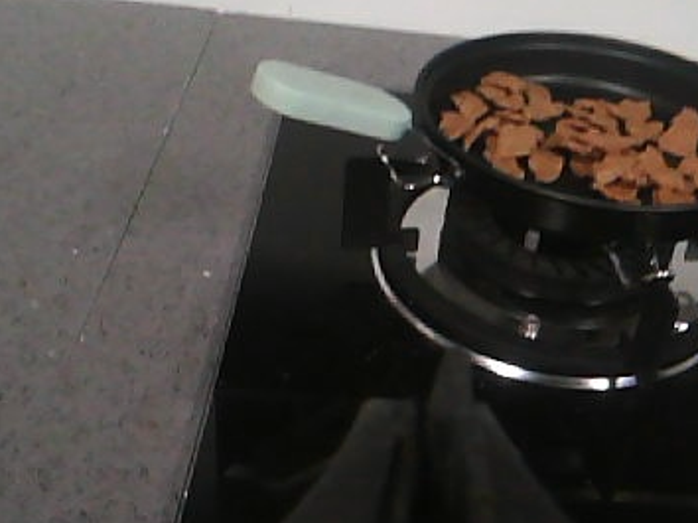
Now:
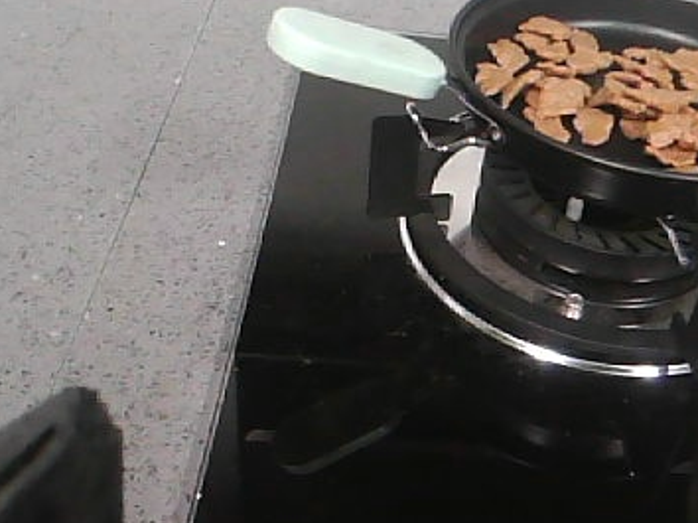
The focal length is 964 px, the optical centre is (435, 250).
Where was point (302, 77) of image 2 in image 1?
[282, 124]
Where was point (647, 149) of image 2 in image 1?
[594, 185]
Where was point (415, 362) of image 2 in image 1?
[385, 377]
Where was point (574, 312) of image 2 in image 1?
[531, 332]
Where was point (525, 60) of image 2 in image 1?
[485, 109]
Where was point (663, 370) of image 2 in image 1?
[612, 382]
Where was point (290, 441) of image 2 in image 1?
[271, 446]
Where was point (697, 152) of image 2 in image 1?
[637, 188]
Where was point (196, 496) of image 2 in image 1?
[183, 494]
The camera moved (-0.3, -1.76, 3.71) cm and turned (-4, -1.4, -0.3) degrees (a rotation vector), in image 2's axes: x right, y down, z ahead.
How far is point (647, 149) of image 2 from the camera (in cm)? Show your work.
Match in image 1: (594, 185)
Lens distortion: small
Corrected for the turn = (594, 185) rotated by (4, 1.4, 0.3) degrees = (620, 117)
Disparity in y = 117 - 149 = -32 px
Pixels from centre = 117 - 250 = -133 px
Depth = (focal length × move down - pixels from centre × move ahead) / disparity = (964 × (-1.76) - (-133) × 3.71) / (-32) = (-1696.64 - (-493.43)) / (-32) = -1203.21 / (-32) = 37.6 cm
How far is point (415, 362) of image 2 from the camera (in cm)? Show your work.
Match in image 1: (385, 377)
Lens distortion: small
Corrected for the turn = (385, 377) rotated by (4, 1.4, 0.3) degrees = (408, 309)
Disparity in y = 309 - 362 = -53 px
Pixels from centre = 309 - 250 = 59 px
Depth = (focal length × move down - pixels from centre × move ahead) / disparity = (964 × (-1.76) - 59 × 3.71) / (-53) = (-1696.64 - 218.89) / (-53) = -1915.53 / (-53) = 36.1 cm
